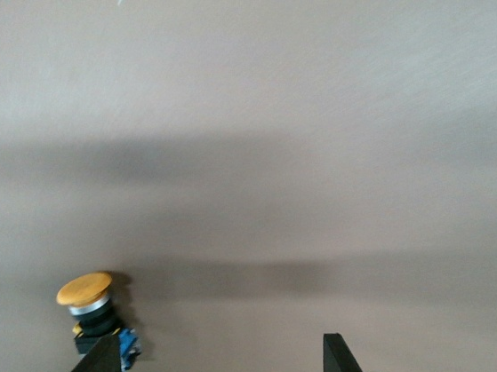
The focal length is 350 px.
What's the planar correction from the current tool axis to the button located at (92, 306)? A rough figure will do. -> 10 cm left; 2 cm down
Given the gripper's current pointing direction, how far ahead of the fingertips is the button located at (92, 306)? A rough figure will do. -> About 9 cm
